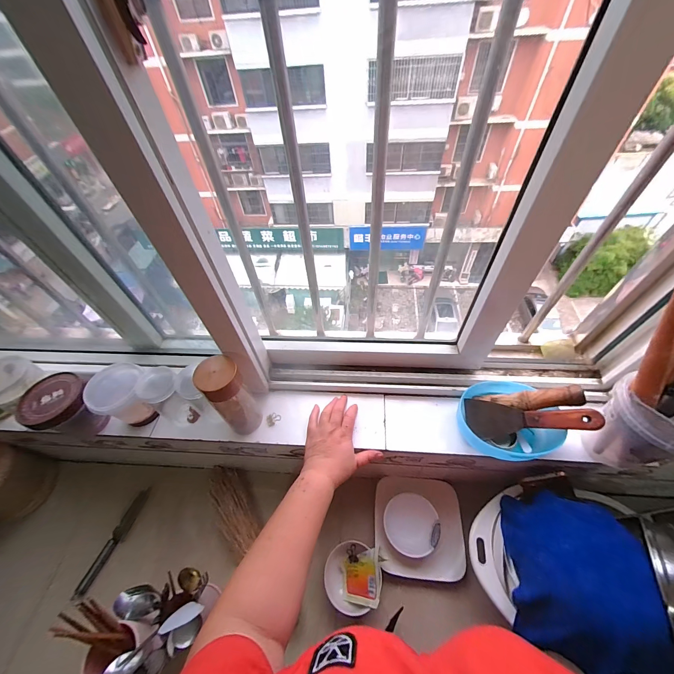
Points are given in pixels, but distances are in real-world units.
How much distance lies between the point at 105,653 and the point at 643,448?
2.708 ft

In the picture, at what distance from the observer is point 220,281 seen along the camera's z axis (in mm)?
387

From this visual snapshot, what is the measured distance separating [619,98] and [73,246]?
62.7 centimetres

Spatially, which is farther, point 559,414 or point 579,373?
point 579,373

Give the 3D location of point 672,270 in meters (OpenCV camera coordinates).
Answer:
(0.555, -0.109, 0.490)

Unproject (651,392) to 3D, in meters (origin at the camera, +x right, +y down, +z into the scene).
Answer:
(0.413, 0.073, 0.389)

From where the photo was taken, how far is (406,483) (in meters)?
0.657

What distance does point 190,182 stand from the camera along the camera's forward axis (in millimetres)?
321

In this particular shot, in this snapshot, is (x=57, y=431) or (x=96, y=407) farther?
(x=57, y=431)

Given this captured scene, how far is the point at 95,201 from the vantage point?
0.475 m

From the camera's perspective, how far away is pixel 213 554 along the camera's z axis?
0.617 m

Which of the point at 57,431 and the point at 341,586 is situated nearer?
the point at 341,586

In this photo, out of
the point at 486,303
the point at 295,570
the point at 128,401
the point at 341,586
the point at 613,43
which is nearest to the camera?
the point at 613,43

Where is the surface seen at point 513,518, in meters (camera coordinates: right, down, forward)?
(0.297, 0.306, 0.498)

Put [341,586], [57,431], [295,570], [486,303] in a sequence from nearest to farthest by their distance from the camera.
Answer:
1. [295,570]
2. [486,303]
3. [341,586]
4. [57,431]

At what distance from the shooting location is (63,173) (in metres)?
0.417

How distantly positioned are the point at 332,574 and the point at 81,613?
0.391 m

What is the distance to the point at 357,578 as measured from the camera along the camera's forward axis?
56.2cm

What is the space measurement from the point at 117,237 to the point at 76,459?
600 millimetres

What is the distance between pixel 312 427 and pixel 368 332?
26.8 cm

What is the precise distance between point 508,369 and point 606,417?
179 mm

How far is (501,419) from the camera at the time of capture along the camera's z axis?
0.516 m

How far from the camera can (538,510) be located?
0.500 metres
